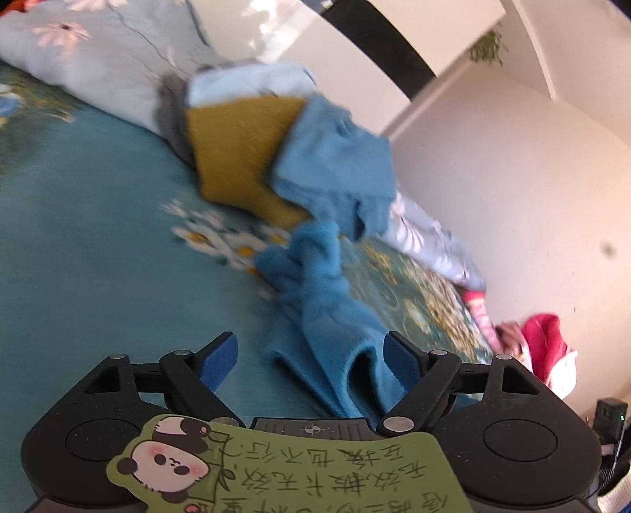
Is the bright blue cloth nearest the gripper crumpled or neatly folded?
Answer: Crumpled
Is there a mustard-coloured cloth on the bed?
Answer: Yes, there is.
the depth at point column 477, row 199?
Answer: That's 91.9 inches.
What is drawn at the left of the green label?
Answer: It has a cartoon panda on it.
